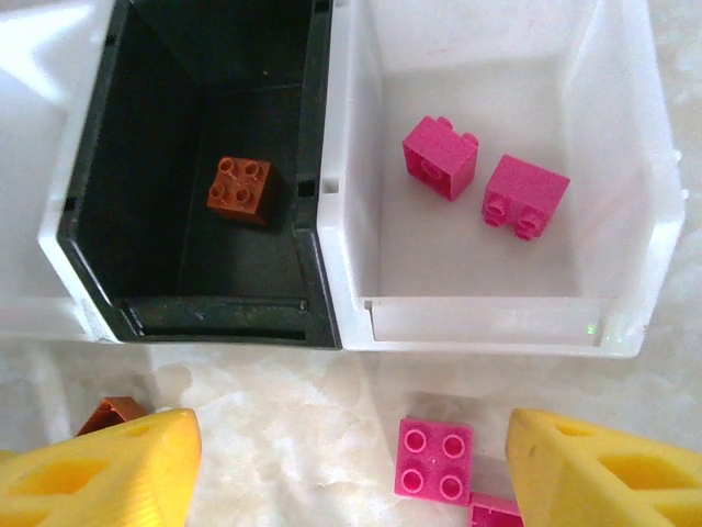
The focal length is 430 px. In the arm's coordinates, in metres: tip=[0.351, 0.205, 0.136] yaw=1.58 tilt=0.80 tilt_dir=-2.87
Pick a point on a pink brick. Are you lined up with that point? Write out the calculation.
Pink brick: at (436, 457)
Spot straight below the gripper: (413, 418)
Gap right in the image ≈ 0.009 m
Gap up in the image ≈ -0.016 m
Image right, in the arm's axes = (cos(yaw), sin(yaw)) = (cos(1.58), sin(1.58)) = (-0.009, 1.000)
Image up, in the arm's axes = (-sin(yaw), cos(yaw)) = (-1.000, -0.009)
Move = gap right × image right + gap up × image up = 0.009 × (-0.009, 1.000) + (-0.016) × (-1.000, -0.009) = (0.016, 0.009) m
Target = tip + move = (0.351, 0.205) + (0.016, 0.009) = (0.367, 0.214) m
Distance to move = √(0.016² + 0.009²) = 0.018 m
Lined up (within 0.02 m)? 0.018 < 0.02, so yes
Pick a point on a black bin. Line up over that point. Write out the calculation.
Black bin: at (144, 132)
Spot straight below the gripper: (413, 418)
Gap right in the image ≈ -0.132 m
Gap up in the image ≈ 0.145 m
Image right, in the arm's axes = (cos(yaw), sin(yaw)) = (cos(1.58), sin(1.58)) = (-0.009, 1.000)
Image up, in the arm's axes = (-sin(yaw), cos(yaw)) = (-1.000, -0.009)
Move = gap right × image right + gap up × image up = -0.132 × (-0.009, 1.000) + 0.145 × (-1.000, -0.009) = (-0.144, -0.133) m
Target = tip + move = (0.351, 0.205) + (-0.144, -0.133) = (0.207, 0.072) m
Distance to move = √((-0.144)² + (-0.133)²) = 0.196 m
Lined up before the move (within 0.02 m)? 0.196 ≥ 0.02, so no
